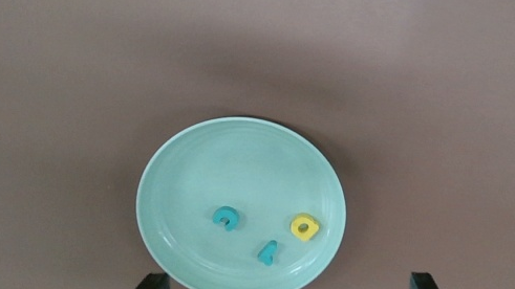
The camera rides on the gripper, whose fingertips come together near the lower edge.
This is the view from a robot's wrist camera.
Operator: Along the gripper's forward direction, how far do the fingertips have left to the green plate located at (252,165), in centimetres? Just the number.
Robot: 23.1
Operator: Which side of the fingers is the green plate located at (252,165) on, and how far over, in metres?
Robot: 0.053 to the left
